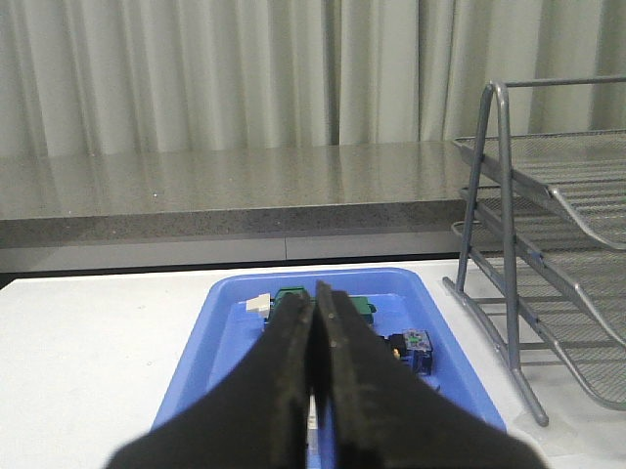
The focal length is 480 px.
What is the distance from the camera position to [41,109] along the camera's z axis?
1.211m

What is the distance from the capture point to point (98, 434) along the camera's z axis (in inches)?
16.14

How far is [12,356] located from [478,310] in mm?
519

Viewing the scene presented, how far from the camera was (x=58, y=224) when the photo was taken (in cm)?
71.0

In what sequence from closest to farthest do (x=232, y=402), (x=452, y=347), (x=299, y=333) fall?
(x=232, y=402) → (x=299, y=333) → (x=452, y=347)

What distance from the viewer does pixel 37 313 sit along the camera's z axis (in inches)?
24.71

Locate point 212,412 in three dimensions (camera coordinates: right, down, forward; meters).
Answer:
(-0.014, 0.028, 0.068)

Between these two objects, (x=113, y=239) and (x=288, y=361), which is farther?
(x=113, y=239)

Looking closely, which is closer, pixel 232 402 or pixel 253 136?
pixel 232 402

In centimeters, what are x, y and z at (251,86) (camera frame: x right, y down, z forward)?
(-15.7, -32.1, 122.2)

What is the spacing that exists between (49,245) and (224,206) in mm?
267

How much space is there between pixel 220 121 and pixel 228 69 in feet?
0.423

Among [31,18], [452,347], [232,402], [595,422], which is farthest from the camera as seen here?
[31,18]

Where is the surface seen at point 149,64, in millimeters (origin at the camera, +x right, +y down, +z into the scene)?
(-404, -363, 1185)

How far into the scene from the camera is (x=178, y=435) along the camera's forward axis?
0.206ft

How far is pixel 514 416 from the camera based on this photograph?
0.405 meters

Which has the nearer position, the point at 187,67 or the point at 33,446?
the point at 33,446

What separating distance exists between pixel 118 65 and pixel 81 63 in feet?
0.286

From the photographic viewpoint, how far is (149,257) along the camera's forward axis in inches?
29.05

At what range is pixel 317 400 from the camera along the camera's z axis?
0.104 metres

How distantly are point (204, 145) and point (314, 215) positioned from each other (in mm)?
645

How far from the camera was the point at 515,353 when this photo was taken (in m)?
0.437

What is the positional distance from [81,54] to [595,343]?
48.16 inches
